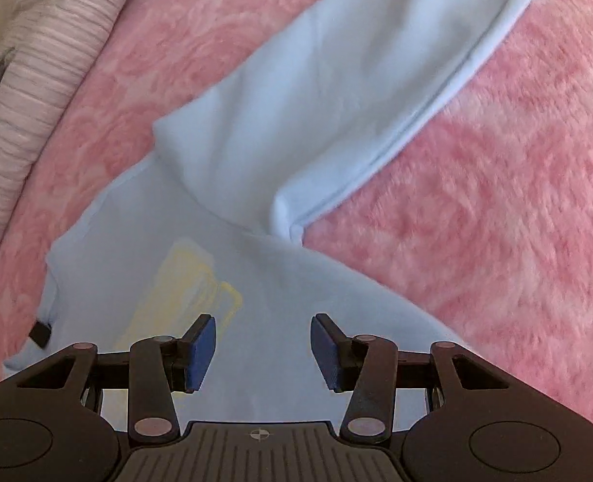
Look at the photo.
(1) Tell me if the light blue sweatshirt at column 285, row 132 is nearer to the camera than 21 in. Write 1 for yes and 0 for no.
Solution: 1
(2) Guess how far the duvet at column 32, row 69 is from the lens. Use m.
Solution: Somewhere near 0.37 m.
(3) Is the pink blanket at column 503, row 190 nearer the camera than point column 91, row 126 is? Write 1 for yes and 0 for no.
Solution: 1
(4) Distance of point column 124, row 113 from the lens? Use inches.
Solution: 15 in or so.
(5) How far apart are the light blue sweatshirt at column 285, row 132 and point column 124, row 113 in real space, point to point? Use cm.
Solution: My estimate is 22 cm.
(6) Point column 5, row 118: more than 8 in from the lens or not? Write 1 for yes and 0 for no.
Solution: 1
